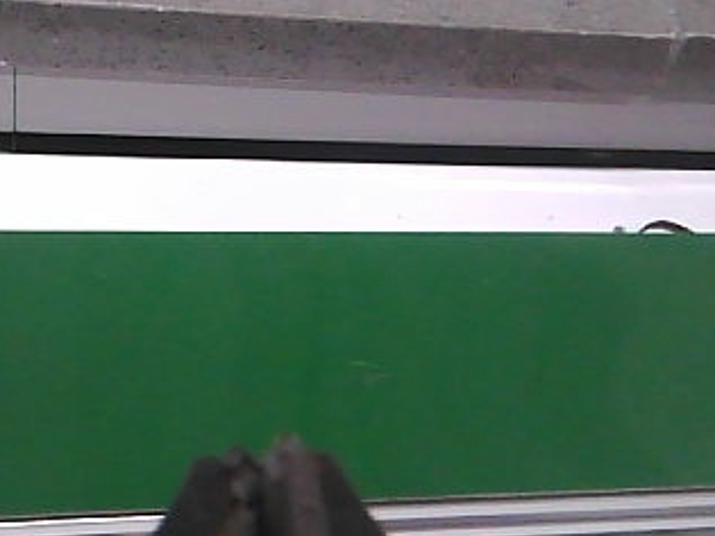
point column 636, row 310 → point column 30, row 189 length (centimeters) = 32
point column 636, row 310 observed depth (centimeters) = 49
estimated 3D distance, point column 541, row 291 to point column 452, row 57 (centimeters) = 20
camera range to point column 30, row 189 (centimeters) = 59
